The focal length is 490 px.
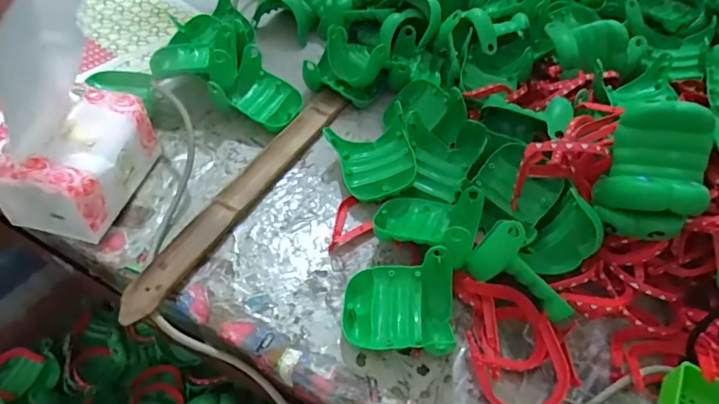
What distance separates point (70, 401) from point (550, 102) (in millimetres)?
807

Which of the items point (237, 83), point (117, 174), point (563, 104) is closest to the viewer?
point (117, 174)

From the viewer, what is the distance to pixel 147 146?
510mm

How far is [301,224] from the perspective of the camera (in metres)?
0.510

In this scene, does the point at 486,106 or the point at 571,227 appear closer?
the point at 571,227

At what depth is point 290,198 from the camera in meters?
0.530

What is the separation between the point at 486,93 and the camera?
58.3 centimetres

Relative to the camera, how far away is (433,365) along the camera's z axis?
1.404ft

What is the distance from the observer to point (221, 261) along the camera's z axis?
18.70 inches

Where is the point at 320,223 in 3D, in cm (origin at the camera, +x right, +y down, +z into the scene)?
(-4.0, 2.2, 51.0)

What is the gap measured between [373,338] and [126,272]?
24.0 cm

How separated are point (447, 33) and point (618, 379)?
0.461m

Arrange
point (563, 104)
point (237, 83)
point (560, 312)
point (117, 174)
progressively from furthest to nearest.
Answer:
point (237, 83) > point (563, 104) > point (117, 174) > point (560, 312)

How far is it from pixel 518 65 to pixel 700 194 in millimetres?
299

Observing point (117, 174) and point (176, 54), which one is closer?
point (117, 174)

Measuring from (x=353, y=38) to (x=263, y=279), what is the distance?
0.424 metres

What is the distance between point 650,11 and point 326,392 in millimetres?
724

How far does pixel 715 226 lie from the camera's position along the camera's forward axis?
1.411 feet

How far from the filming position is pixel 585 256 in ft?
1.512

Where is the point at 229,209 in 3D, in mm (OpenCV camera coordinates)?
(-132, 8, 496)

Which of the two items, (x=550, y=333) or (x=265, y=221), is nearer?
(x=550, y=333)

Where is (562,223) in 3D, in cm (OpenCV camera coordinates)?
(19.6, 2.1, 47.5)

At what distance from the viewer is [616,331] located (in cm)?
45.2
